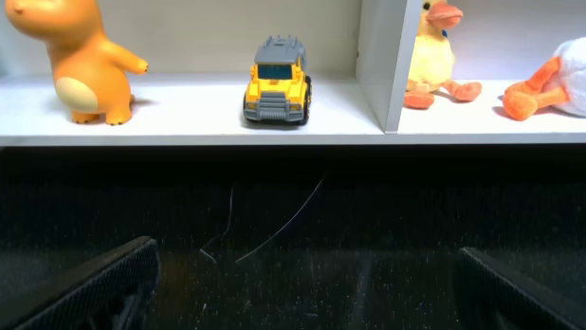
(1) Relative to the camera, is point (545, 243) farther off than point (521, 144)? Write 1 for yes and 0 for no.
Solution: 0
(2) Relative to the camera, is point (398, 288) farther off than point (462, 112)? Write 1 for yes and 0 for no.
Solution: 0
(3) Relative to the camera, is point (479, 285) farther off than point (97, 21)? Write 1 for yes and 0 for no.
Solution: 0
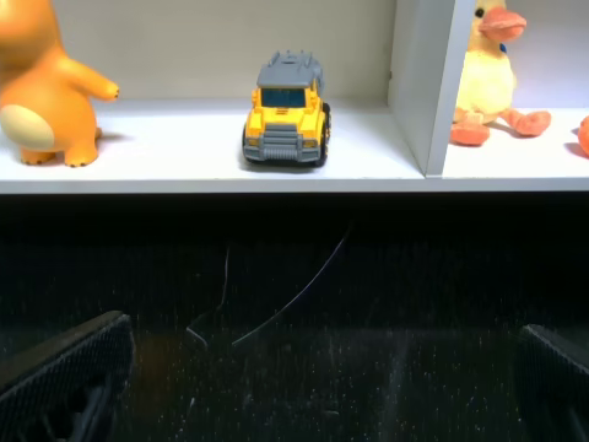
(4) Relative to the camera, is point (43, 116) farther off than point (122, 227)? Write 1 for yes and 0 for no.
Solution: 0
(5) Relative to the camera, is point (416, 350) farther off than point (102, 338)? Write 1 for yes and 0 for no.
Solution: 1
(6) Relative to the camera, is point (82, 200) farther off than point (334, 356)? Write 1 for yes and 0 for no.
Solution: 1
